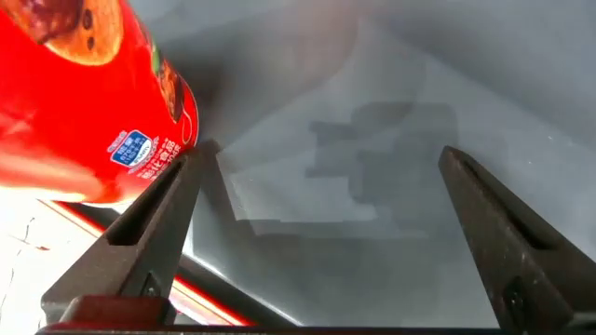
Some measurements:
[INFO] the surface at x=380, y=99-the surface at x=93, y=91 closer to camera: The surface at x=93, y=91.
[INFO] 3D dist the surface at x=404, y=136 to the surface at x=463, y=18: 3 inches.
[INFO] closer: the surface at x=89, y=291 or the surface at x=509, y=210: The surface at x=89, y=291.
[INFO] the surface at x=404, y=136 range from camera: 6 inches.
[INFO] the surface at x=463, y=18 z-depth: 6 inches.
